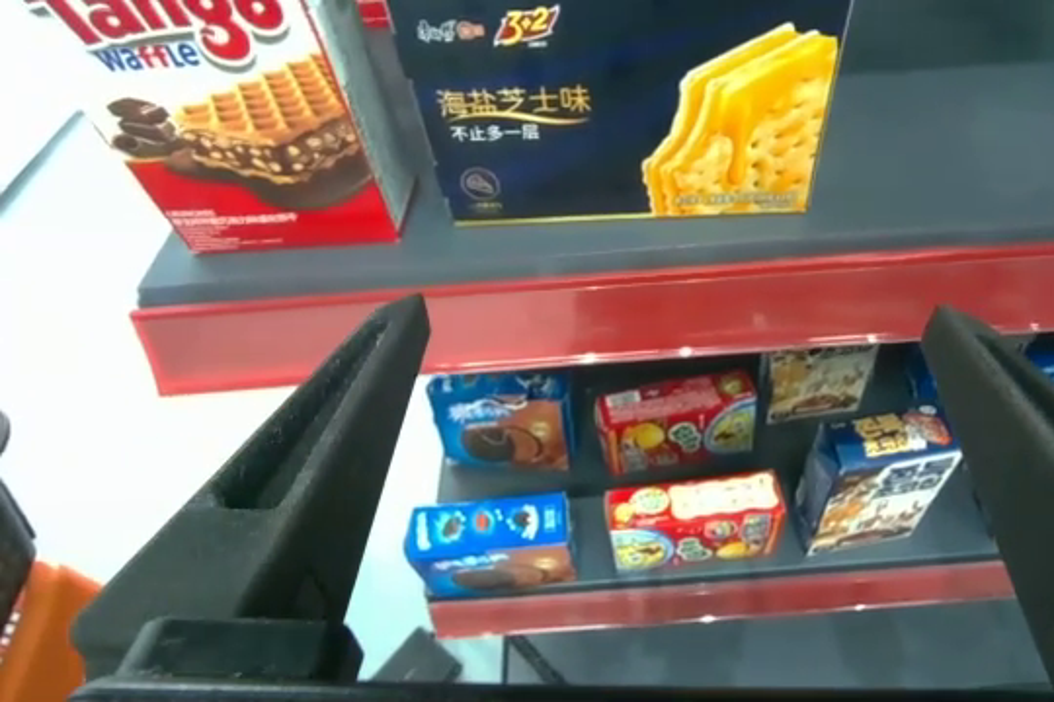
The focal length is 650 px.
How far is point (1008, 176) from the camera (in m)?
0.29
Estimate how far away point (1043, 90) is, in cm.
33.3
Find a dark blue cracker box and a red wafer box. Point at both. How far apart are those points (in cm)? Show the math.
Dark blue cracker box: at (623, 102), depth ≈ 24.1 cm
Red wafer box: at (233, 114), depth ≈ 24.2 cm
Gap across the image ≈ 14.7 cm
Depth gap = 24.2 - 24.1 = 0.1 cm
Total distance = sqrt(gap across the image^2 + depth gap^2) = sqrt(14.7^2 + 0.1^2) = 14.7 cm
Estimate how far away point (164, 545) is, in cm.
7.2
